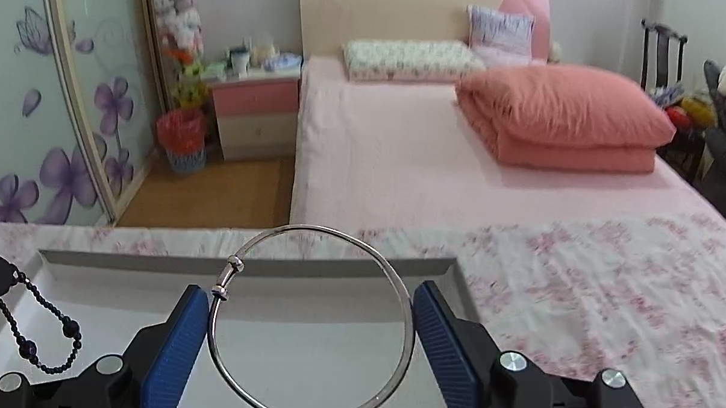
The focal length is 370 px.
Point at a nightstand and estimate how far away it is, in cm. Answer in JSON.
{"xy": [257, 105], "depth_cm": 183.0}
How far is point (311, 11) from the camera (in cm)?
182.2
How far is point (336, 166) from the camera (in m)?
1.024
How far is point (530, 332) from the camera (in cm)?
20.7
